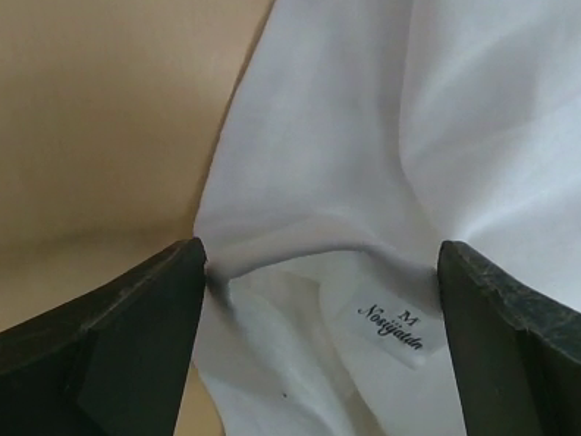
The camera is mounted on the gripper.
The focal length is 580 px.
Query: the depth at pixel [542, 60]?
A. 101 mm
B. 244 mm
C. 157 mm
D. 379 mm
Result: C
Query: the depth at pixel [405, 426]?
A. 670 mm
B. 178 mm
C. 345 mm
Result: B
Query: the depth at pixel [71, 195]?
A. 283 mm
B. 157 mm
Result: B
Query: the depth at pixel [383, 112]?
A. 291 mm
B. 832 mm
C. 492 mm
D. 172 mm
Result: D
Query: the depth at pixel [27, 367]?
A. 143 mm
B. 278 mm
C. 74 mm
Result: C
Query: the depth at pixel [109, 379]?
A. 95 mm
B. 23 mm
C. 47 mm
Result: A
